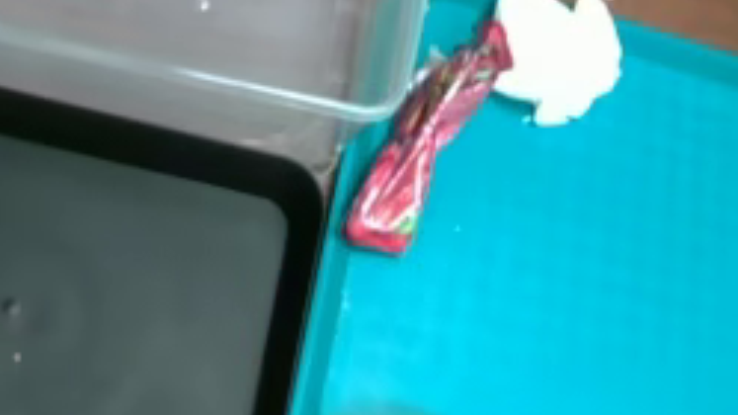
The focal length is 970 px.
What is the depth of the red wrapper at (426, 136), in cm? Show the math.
True size ≈ 13.9 cm
Endpoints: (365, 246), (492, 21)
Apparent size = √((492 - 365)² + (246 - 21)²) = 258 px
Depth = focal length · true size / apparent size = 970 · 13.9 / 258 = 52.3 cm
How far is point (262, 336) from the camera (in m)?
0.478
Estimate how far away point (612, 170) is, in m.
0.560
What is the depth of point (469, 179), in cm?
53.7
